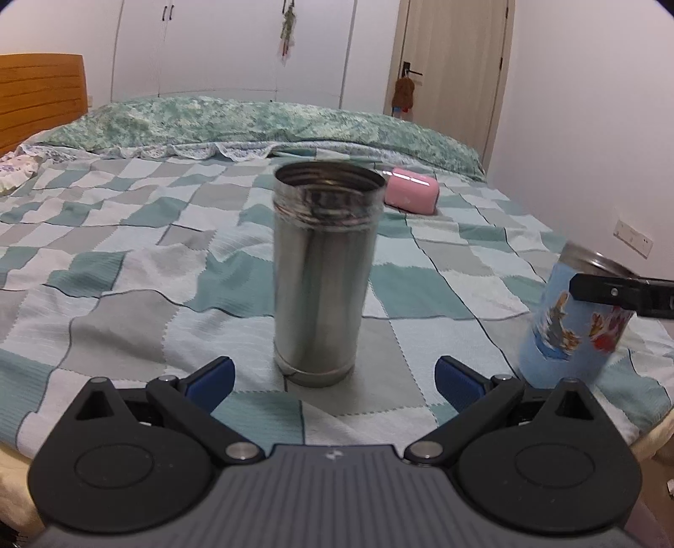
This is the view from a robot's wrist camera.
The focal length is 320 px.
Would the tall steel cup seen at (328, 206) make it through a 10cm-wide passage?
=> Yep.
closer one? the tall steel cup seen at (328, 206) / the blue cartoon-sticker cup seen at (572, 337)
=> The tall steel cup.
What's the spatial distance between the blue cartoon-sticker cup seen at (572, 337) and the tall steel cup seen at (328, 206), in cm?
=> Approximately 19.2cm.
